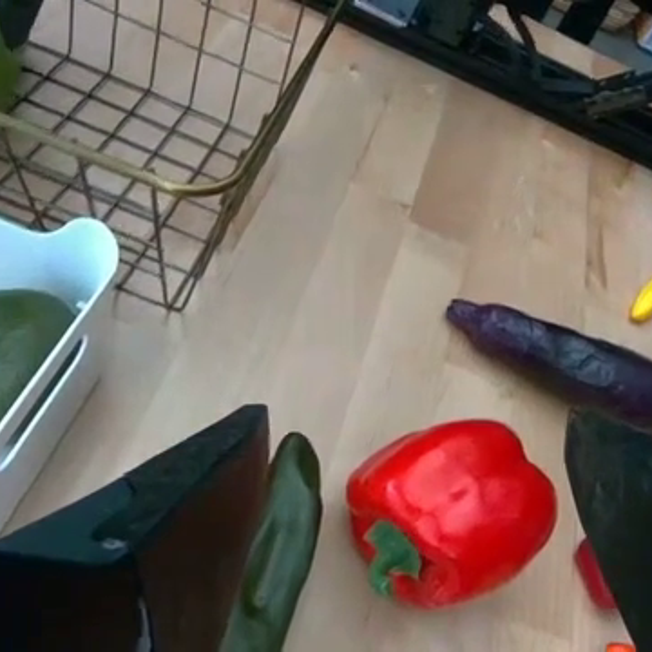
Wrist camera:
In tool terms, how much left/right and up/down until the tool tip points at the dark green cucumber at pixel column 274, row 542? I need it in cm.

left 4.8 cm and down 10.6 cm

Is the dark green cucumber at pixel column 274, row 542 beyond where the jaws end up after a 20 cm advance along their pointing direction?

no

